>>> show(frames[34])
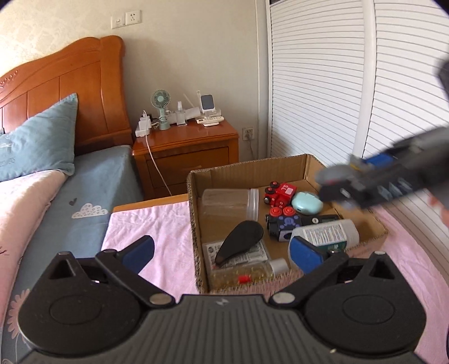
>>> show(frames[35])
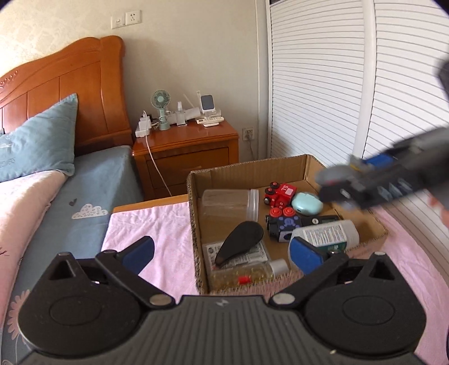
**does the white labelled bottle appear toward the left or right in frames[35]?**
right

